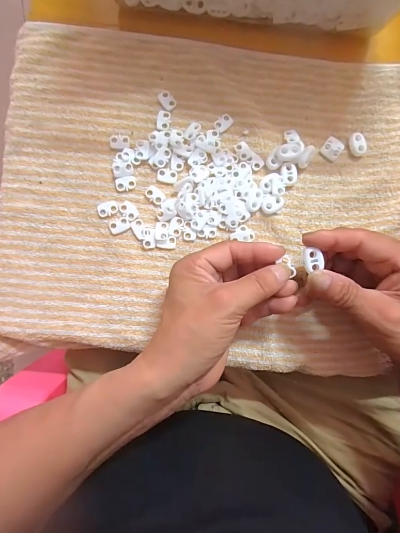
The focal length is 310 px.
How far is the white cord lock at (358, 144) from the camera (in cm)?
29.8
